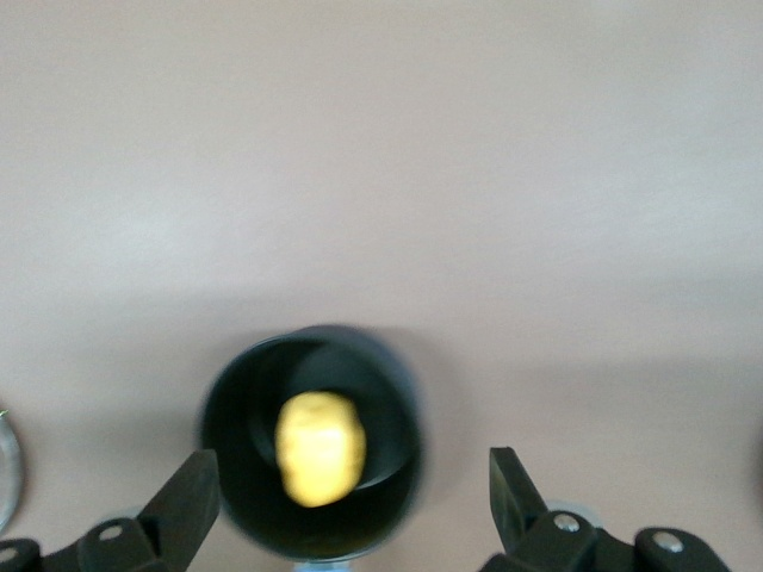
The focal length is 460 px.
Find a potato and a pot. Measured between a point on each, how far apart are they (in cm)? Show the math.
Potato: at (317, 447), depth: about 34.7 cm
Pot: at (239, 465), depth: about 37.0 cm
Difference across the image: about 7.1 cm
Depth difference = 37.0 - 34.7 = 2.3 cm
Distance = sqrt(difference across the image^2 + depth difference^2) = sqrt(7.1^2 + 2.3^2) = 7.5 cm
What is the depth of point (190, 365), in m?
0.42
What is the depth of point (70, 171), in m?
0.42
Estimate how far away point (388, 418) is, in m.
0.40
